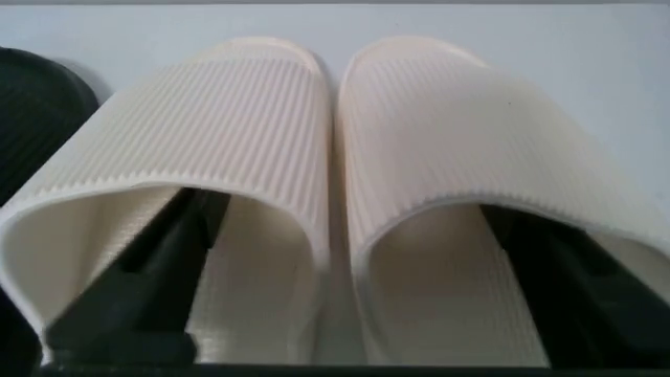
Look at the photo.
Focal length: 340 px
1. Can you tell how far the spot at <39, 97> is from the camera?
16.9 cm
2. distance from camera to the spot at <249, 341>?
14.2 cm
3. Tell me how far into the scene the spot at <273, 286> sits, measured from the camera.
15.2 cm
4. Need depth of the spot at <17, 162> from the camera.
15.0 cm
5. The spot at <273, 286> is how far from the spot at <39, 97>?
14.9 cm
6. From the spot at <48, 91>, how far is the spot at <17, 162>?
4.3 cm
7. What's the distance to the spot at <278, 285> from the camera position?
15.3 cm
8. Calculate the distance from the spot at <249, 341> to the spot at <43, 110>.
14.9 cm
